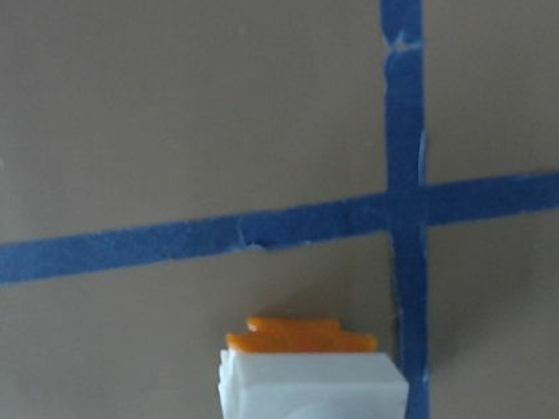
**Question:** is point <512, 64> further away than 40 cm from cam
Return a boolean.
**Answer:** False

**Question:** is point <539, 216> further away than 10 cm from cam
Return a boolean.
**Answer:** True

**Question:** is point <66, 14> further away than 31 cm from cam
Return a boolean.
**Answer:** False

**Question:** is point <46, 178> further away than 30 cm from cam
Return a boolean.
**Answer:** False

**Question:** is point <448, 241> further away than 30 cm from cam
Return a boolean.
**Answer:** False

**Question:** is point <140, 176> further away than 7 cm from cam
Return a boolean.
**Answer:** True

